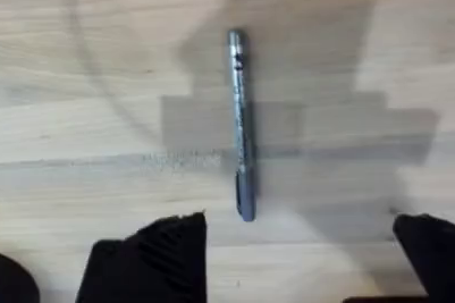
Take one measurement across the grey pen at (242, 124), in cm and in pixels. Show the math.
Actual size ≈ 14.1 cm
Opposite edges: (237, 29), (248, 221)
Apparent size = √((248 − 237)² + (221 − 29)²) = 192 px
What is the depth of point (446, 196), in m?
0.307
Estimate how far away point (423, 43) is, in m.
0.256
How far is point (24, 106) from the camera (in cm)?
31.0
